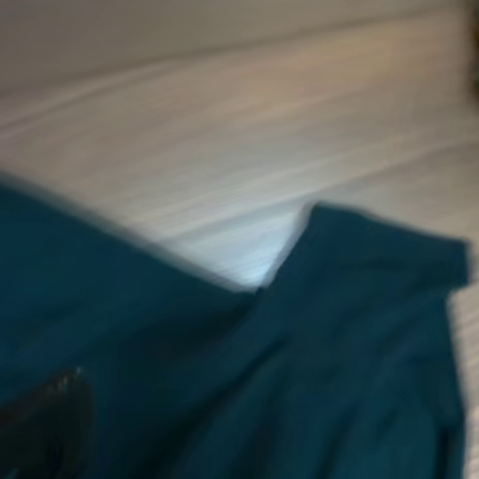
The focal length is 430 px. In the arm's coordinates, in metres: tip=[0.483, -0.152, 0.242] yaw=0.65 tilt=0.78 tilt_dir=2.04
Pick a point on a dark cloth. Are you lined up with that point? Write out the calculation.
Dark cloth: at (285, 381)
Where the gripper would land if lowered vertically: (241, 380)
Gap right in the picture ≈ 0.033 m
Gap up in the picture ≈ 0.000 m
Picture right, in the arm's axes = (cos(yaw), sin(yaw)) = (cos(0.65), sin(0.65)) = (0.796, 0.605)
Picture up, in the arm's axes = (-sin(yaw), cos(yaw)) = (-0.605, 0.796)
Move = gap right × picture right + gap up × picture up = 0.033 × (0.796, 0.605) + 0.000 × (-0.605, 0.796) = (0.026, 0.020) m
Target = tip + move = (0.483, -0.152) + (0.026, 0.020) = (0.509, -0.132) m
Length of the move = √(0.026² + 0.020²) = 0.033 m
Lined up (within 0.02 m)? 0.033 ≥ 0.02, so no
